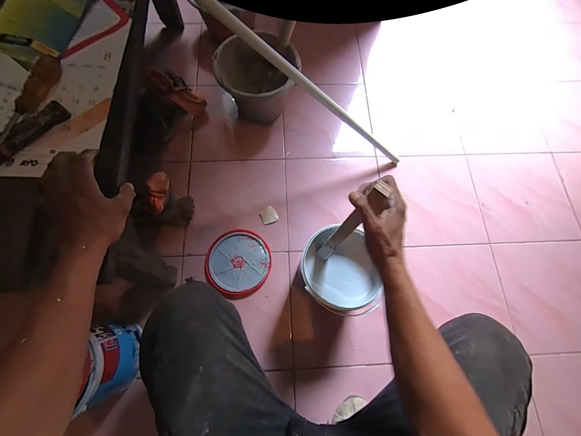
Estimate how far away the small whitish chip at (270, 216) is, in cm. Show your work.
Endpoints: (265, 206), (273, 223)
Actual size ≈ 5.5 cm
Size in pixels = √((273 − 265)² + (223 − 206)²) = 19 px
Focal length ≈ 250 px
Depth = focal length × actual size / size in pixels = 250 × 5.5 / 19 = 72.4 cm
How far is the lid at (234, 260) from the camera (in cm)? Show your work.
Endpoints: (238, 229), (238, 299)
Actual size ≈ 19.7 cm
Size in pixels = 299 − 229 = 70 px
Depth = focal length × actual size / size in pixels = 250 × 19.7 / 70 = 70.4 cm
